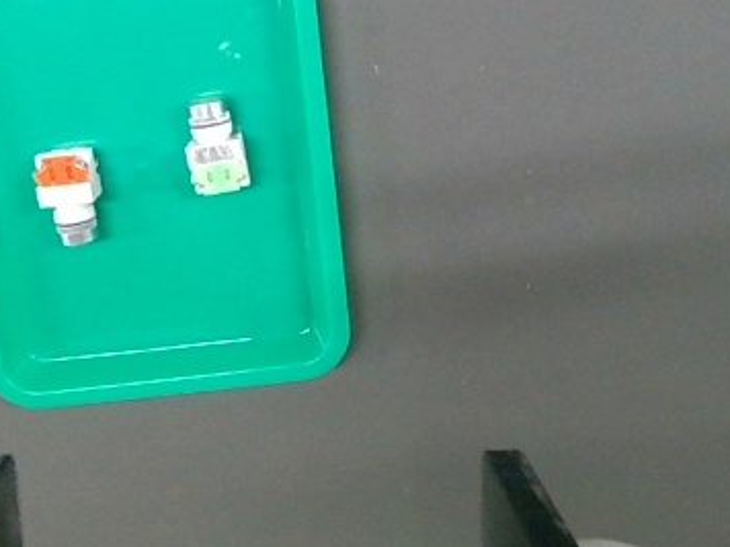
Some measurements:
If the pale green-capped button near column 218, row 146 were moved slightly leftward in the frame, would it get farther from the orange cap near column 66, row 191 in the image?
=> No
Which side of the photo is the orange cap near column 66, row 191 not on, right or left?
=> Right
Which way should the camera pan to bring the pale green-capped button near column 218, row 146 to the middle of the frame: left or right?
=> Left
